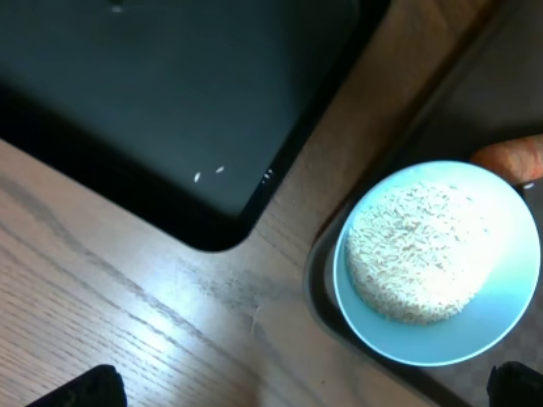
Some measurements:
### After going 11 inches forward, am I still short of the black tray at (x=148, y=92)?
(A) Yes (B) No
B

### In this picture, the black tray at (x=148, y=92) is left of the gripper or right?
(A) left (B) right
A

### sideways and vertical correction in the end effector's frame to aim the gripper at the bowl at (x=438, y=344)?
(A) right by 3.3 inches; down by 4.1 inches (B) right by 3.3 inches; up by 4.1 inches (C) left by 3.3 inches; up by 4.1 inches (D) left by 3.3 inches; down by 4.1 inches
A

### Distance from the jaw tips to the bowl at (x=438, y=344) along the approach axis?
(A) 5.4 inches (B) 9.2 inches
A

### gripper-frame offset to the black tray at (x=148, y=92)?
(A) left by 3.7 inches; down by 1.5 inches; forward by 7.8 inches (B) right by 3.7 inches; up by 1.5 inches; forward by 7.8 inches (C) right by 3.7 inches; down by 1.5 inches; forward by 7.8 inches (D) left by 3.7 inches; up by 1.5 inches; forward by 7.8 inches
D

